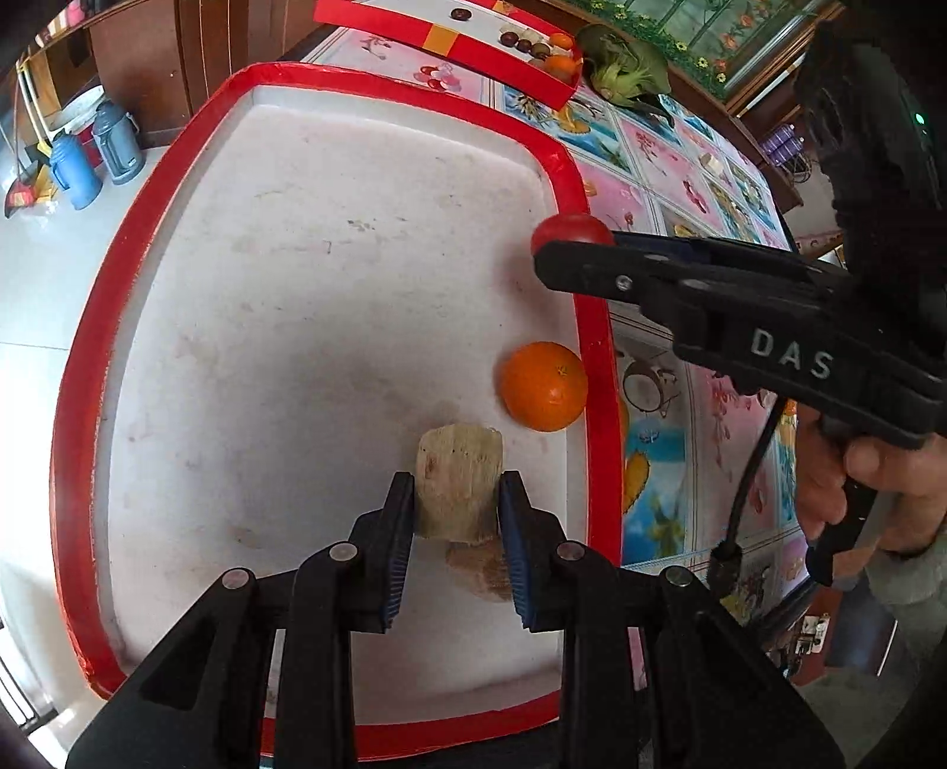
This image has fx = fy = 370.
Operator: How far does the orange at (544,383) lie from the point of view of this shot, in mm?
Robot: Around 130 mm.
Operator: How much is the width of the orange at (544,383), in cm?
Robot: That'd be about 3.5 cm.
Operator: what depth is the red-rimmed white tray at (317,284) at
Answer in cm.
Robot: 13.4 cm from the camera.
